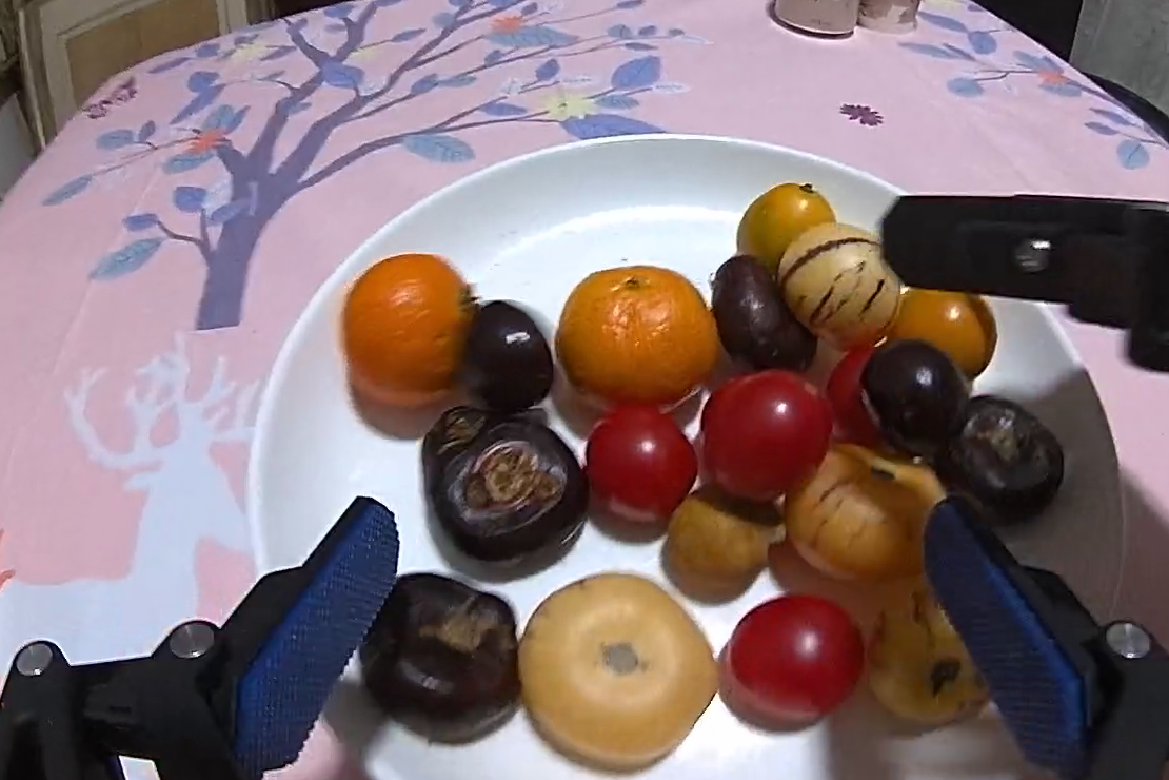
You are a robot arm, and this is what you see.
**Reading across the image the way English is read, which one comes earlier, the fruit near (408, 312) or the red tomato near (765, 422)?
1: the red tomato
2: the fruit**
2

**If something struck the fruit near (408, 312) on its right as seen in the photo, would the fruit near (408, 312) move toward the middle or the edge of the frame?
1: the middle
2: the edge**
2

